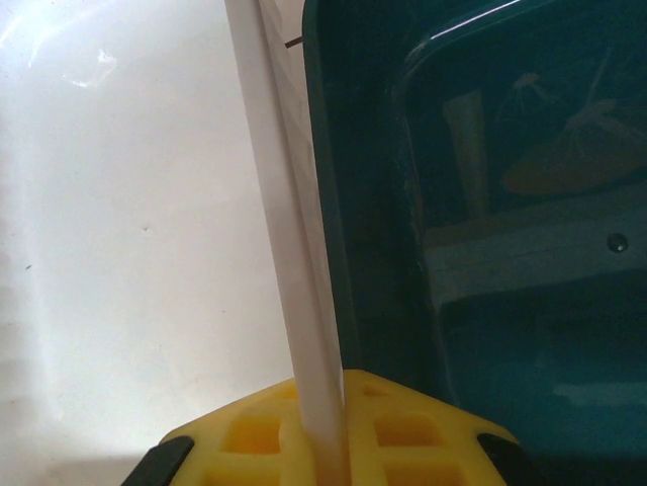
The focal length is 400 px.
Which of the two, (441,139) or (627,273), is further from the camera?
(441,139)

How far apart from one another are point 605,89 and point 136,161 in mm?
194

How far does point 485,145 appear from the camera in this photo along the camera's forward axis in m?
0.158

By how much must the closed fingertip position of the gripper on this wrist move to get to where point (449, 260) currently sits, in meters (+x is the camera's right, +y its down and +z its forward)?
(0.046, -0.029, 0.060)

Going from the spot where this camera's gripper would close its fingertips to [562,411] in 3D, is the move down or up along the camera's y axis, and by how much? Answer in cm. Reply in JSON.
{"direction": "down", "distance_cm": 2.0}

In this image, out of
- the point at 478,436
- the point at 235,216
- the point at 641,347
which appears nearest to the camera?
the point at 478,436

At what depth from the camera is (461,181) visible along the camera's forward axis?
0.520ft

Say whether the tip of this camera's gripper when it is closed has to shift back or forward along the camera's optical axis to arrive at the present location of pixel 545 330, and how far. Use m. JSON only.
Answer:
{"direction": "forward", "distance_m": 0.043}

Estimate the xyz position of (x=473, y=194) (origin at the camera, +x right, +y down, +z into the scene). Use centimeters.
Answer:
(5.9, -2.0, 15.5)

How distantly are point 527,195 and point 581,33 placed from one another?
2.66 inches

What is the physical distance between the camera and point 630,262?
0.434 ft

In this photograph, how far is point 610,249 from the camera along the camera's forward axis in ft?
0.443

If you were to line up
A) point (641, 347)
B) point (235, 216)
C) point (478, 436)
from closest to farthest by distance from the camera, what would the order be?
point (478, 436), point (641, 347), point (235, 216)

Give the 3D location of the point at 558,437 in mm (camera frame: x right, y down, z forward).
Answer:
(77, 63, 130)

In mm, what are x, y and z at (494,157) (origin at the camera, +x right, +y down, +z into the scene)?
(67, -35, 156)

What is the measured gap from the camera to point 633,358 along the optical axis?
0.126m

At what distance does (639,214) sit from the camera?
13.4cm

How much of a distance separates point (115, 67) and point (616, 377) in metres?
0.241

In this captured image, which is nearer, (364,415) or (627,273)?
(364,415)

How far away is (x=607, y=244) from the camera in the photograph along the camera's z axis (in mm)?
136

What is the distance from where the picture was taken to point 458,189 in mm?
158

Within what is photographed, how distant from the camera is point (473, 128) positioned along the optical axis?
0.161m

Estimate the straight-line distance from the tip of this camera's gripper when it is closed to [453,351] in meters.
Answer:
0.069

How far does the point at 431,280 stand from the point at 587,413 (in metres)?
0.066

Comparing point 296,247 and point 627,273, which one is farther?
point 627,273

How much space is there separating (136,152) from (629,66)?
202mm
